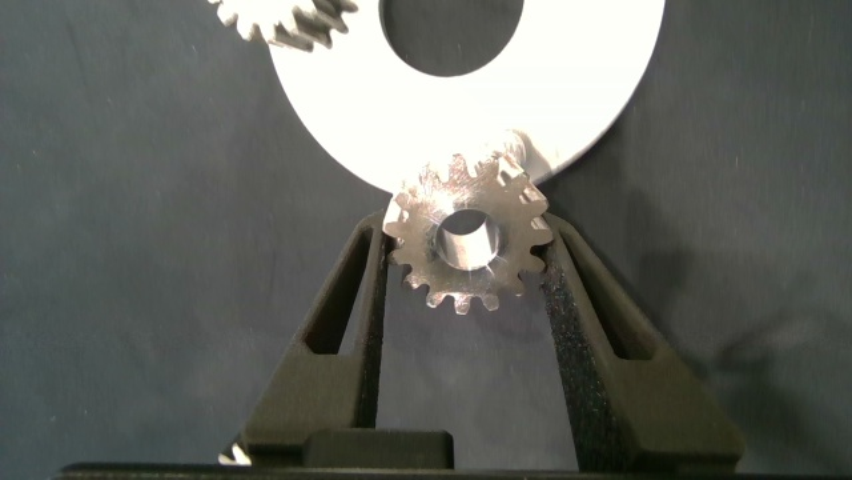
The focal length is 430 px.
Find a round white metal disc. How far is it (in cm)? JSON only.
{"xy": [392, 118], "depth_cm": 15.8}
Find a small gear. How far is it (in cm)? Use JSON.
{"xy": [294, 24], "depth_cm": 12.2}
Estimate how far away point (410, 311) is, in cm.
18.9
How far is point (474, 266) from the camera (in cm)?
11.2
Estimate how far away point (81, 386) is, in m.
0.234
